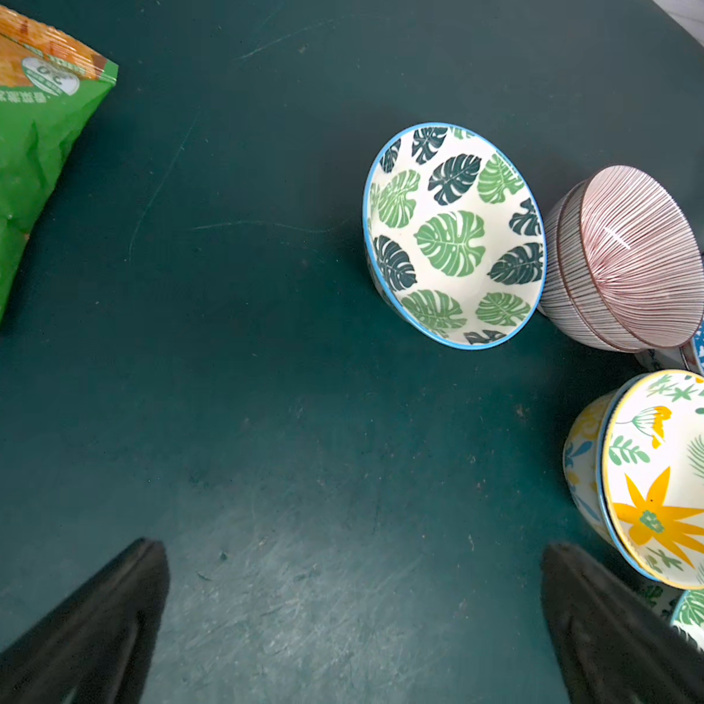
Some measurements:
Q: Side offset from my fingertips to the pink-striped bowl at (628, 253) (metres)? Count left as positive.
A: -0.202
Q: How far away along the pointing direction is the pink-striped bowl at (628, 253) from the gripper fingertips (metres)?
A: 0.225
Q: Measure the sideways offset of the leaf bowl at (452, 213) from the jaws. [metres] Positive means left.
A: -0.066
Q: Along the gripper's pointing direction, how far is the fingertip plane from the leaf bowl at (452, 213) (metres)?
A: 0.211
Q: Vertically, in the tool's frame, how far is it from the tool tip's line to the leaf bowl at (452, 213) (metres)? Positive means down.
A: -0.040
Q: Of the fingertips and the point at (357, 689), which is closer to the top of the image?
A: the fingertips
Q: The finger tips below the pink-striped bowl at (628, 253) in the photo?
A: yes
